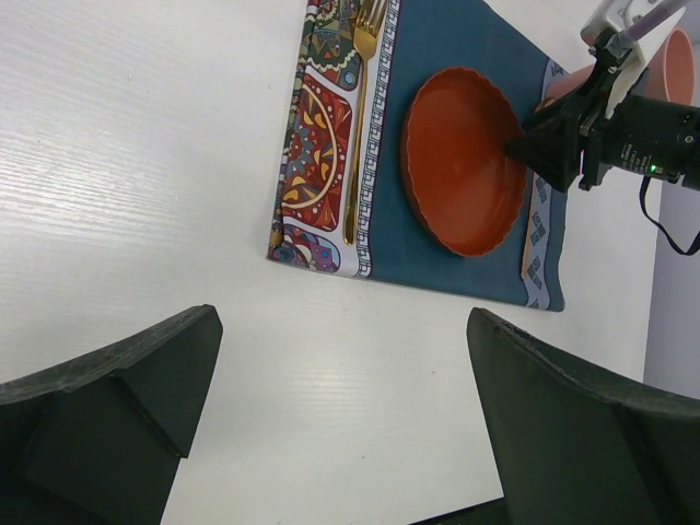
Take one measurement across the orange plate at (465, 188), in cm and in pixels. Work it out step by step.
Real span ≈ 17.7 cm
Edge pixels: (452, 69), (474, 256)
Span in pixels = √((474 - 452)² + (256 - 69)²) = 188 px
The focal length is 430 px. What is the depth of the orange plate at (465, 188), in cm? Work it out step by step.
Distance from the camera = focal length × real span / span in pixels = 430 × 17.7 / 188 = 40.5 cm
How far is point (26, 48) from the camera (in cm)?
22.0
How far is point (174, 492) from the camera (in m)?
0.274
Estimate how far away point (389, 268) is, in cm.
35.7
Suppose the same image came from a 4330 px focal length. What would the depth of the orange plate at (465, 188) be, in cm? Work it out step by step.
Distance from the camera = focal length × real span / span in pixels = 4330 × 17.7 / 188 = 407.7 cm
